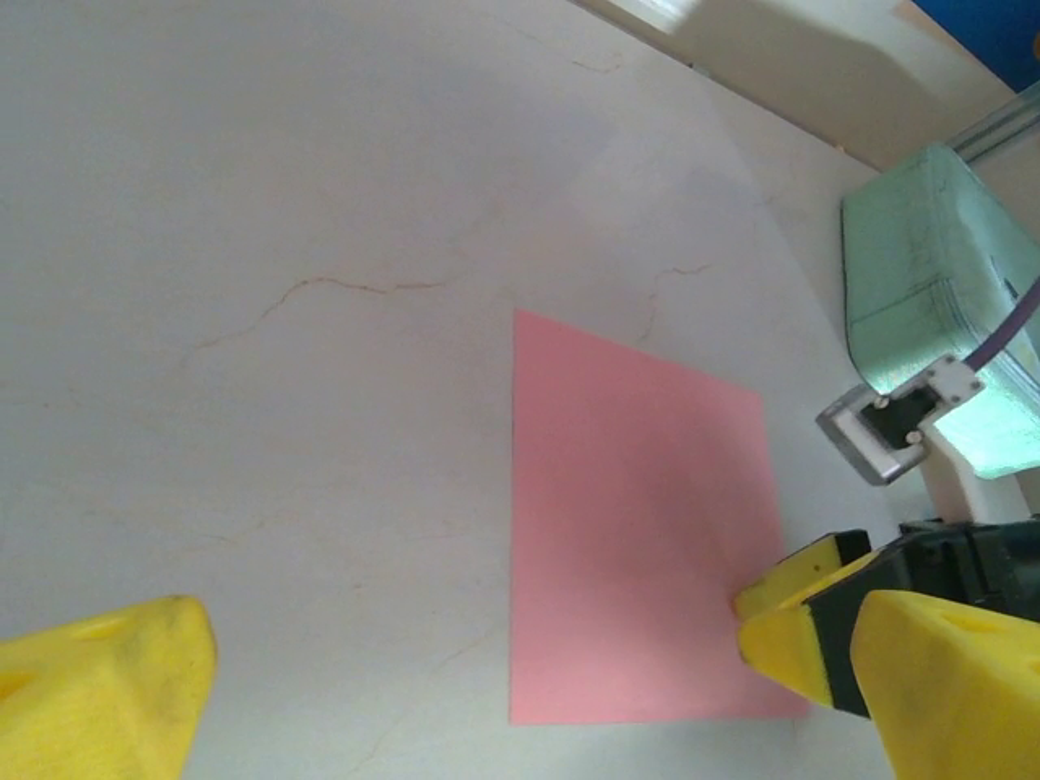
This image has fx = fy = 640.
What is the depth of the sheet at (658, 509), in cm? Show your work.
Physical size: about 19.5 cm
Edges: (658, 358), (658, 720)
Size in the image = 720 - 358 = 362 px
Distance from the camera = focal length * physical size / size in the image = 640 * 19.5 / 362 = 34.5 cm
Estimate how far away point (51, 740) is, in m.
0.065
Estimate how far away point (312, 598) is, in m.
0.229
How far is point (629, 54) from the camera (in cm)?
51.0
